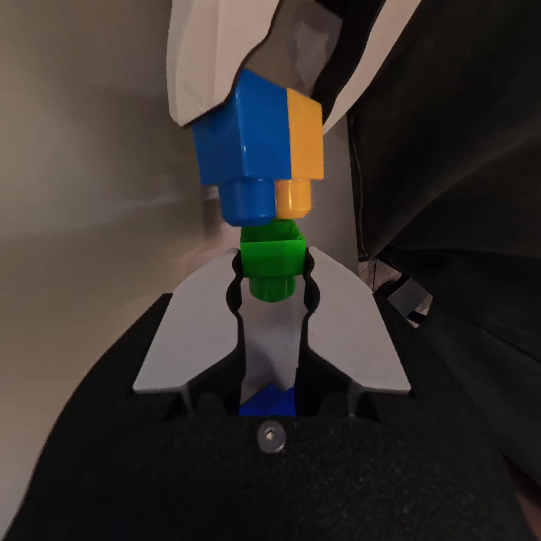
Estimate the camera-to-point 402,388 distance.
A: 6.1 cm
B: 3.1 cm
A

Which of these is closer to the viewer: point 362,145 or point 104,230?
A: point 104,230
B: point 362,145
A

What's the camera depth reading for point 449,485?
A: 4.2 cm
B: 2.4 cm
A

